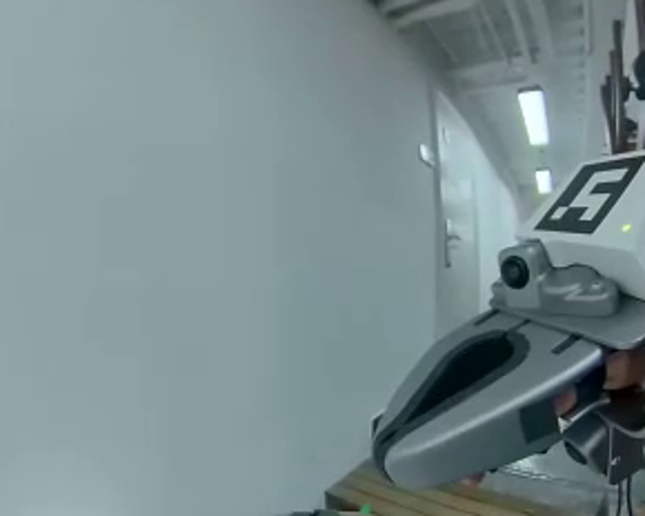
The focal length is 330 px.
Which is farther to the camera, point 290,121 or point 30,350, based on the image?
point 290,121

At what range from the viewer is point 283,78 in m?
1.13

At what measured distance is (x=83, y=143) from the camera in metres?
0.62

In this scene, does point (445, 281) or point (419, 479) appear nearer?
point (419, 479)

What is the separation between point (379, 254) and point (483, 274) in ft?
7.02

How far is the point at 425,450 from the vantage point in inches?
4.44

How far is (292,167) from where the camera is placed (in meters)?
1.12

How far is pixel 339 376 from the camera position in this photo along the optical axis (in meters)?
1.23

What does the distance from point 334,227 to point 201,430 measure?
0.84 meters

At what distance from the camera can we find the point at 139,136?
72.0 cm

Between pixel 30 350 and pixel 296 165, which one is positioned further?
pixel 296 165

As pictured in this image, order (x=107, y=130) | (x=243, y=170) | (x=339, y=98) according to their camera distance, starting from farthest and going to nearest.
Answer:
(x=339, y=98)
(x=243, y=170)
(x=107, y=130)

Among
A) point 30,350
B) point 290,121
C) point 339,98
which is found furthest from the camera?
point 339,98

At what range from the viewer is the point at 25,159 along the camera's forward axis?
52.6 centimetres

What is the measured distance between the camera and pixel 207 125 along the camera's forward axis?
873 mm

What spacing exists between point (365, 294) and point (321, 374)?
0.43 meters

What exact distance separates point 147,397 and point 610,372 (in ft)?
2.60

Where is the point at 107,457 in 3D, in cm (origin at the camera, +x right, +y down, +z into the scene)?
(-46.6, 40.3, 55.4)

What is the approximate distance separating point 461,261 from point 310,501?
6.917 ft

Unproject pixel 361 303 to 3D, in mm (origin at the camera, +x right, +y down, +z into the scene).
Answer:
(164, 188, 1395)

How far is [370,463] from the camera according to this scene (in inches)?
51.60

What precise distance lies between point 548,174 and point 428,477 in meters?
5.67

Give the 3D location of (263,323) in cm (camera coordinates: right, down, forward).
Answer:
(-17.3, 18.9, 96.0)
